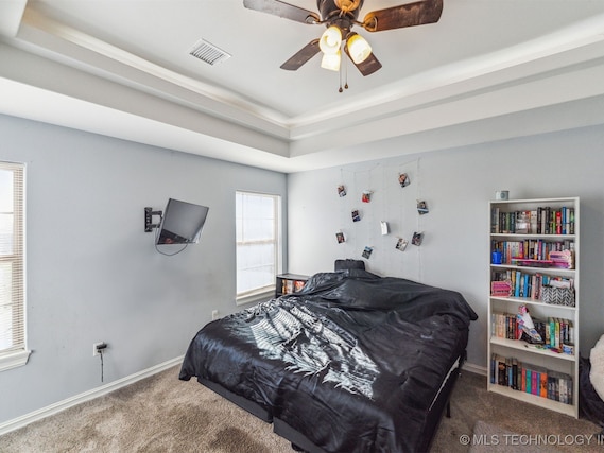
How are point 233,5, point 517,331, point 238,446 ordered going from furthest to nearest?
point 517,331 → point 238,446 → point 233,5

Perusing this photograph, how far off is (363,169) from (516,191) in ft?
5.45

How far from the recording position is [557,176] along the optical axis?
7.90 feet

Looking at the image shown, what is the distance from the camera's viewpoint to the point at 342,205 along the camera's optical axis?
3.81m

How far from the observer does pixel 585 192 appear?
7.50ft

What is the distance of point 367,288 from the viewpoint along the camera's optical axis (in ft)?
9.72

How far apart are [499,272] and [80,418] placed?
381cm

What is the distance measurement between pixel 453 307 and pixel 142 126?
10.5 ft

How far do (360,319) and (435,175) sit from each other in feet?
5.83

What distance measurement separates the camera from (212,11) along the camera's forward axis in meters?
1.62

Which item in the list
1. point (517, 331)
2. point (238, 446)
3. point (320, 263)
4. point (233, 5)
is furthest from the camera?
point (320, 263)

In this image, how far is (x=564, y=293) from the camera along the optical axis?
2.17 metres

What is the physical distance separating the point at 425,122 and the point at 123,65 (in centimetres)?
238

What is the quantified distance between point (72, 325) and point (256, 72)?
2608mm

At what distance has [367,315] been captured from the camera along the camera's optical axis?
107 inches

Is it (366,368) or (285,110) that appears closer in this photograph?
(366,368)

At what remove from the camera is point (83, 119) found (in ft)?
7.46

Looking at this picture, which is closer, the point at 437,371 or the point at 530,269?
the point at 437,371

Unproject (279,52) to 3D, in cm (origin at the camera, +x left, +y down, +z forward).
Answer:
(15, -123, 198)

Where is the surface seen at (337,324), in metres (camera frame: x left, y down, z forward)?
(-0.33, 0.88, 2.51)

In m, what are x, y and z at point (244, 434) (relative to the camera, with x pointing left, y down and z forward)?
(0.40, 1.48, 2.01)

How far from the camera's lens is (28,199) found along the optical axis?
2256mm

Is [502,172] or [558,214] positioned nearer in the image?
[558,214]
